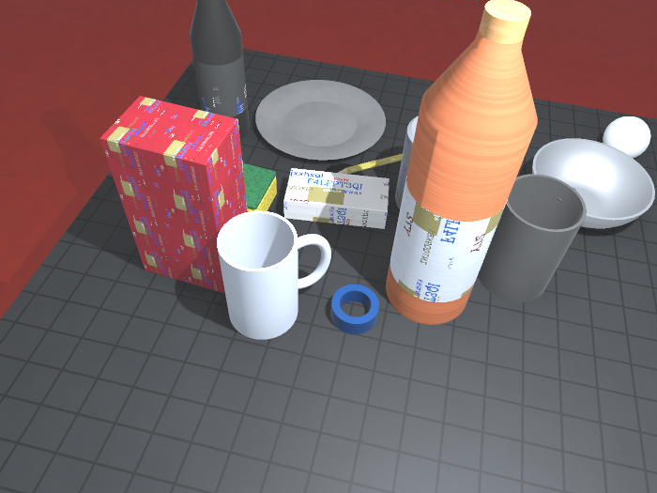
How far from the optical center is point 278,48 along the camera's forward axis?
2.605 meters

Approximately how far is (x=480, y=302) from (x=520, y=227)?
0.350 feet

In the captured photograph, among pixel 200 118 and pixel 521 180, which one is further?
pixel 521 180

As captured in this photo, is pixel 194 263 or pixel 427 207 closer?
pixel 427 207

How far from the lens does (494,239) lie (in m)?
0.562

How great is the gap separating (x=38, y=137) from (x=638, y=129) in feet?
6.819

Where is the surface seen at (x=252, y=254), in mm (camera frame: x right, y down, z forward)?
(-75, 8, 555)

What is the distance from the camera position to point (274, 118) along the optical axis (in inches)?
30.08

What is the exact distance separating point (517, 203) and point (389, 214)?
153 mm

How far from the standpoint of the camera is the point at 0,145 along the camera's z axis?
2094 mm

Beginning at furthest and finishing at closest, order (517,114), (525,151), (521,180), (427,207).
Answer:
1. (521,180)
2. (427,207)
3. (525,151)
4. (517,114)

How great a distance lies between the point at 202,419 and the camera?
49.8cm

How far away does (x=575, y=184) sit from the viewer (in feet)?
2.329

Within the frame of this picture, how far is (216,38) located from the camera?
0.633 metres

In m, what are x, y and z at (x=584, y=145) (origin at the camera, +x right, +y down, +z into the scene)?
(0.325, -0.129, 0.703)

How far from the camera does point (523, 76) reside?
0.384 metres

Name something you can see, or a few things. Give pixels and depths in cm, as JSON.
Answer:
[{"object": "mug", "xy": [528, 245], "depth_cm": 52.7}, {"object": "box", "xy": [337, 198], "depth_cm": 64.0}]

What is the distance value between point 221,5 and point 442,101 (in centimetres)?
33.9
